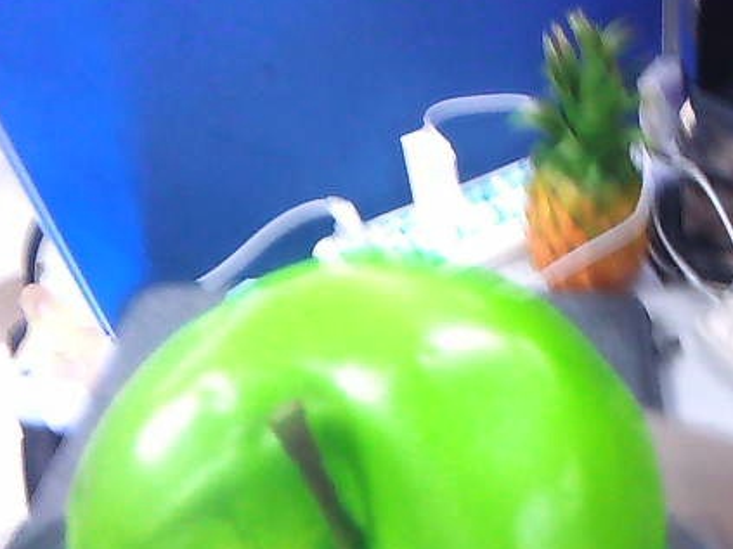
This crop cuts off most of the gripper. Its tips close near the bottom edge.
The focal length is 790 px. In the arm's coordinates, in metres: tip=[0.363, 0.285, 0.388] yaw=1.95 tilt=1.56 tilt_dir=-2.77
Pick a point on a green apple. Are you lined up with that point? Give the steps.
Green apple: pixel (369, 478)
Going straight down, the gripper lands at: (366, 529)
Gap right in the picture ≈ 0.004 m
Gap up in the picture ≈ -0.007 m (measured in the arm's xy plane; from this camera angle, the point appears above the landing spot)
Picture right, in the arm's axes = (cos(yaw), sin(yaw)) = (cos(1.95), sin(1.95)) = (-0.370, 0.929)
Picture up, in the arm's axes = (-sin(yaw), cos(yaw)) = (-0.929, -0.370)
Move = gap right × picture right + gap up × picture up = 0.004 × (-0.370, 0.929) + (-0.007) × (-0.929, -0.370) = (0.005, 0.006) m
New position = tip + move = (0.363, 0.285) + (0.005, 0.006) = (0.368, 0.291) m
Distance to move = √(0.005² + 0.006²) = 0.008 m
Lined up (within 0.02 m)? 0.008 < 0.02, so yes
